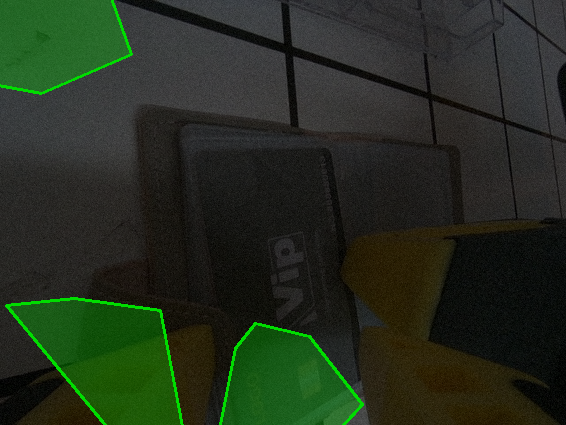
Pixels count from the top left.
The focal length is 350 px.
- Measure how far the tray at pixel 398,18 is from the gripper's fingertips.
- 6.8 inches
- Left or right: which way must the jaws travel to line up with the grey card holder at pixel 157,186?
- left
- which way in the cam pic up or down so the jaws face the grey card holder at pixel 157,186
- up
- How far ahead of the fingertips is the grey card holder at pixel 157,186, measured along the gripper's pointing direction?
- 0.9 inches
